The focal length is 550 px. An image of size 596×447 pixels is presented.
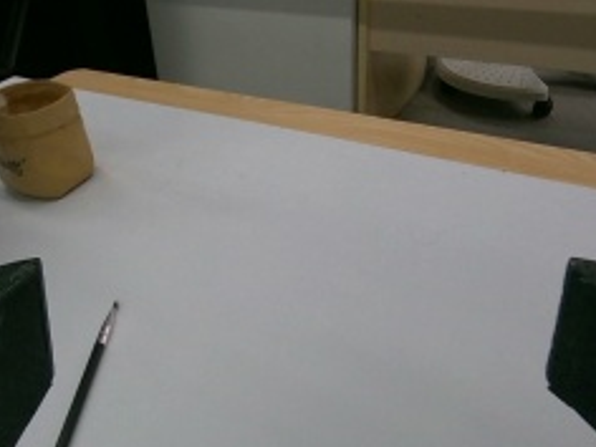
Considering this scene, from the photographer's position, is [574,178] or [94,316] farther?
[574,178]

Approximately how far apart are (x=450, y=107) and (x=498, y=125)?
19.7 cm

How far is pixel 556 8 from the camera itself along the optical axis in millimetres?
1319

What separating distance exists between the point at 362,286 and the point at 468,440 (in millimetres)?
112

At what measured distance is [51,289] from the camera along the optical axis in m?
0.345

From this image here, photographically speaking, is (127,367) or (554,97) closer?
(127,367)

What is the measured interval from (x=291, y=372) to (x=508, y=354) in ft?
0.369

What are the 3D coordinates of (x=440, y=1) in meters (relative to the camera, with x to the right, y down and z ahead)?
(0.352, -0.555, 1.428)

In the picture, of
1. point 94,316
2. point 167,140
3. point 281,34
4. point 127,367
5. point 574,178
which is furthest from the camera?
point 281,34

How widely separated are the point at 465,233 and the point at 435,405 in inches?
5.71

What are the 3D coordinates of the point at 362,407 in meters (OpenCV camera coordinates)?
(0.031, 0.089, 0.266)

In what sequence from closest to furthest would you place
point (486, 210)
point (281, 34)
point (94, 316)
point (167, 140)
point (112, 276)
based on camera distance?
point (94, 316) < point (112, 276) < point (486, 210) < point (167, 140) < point (281, 34)

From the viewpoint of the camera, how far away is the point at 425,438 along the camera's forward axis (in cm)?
25.2

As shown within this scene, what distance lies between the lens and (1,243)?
15.31 inches

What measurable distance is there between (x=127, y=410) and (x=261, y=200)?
0.654 ft

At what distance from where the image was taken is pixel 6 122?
39.6cm

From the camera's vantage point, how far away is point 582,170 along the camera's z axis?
475mm

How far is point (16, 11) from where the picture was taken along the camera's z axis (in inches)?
15.11

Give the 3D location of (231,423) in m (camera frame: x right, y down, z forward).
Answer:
(-0.033, 0.096, 0.260)

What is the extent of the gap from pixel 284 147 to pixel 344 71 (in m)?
1.200

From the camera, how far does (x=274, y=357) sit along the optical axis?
294mm

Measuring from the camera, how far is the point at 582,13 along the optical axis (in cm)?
130.2

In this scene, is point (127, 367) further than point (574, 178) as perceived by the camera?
No
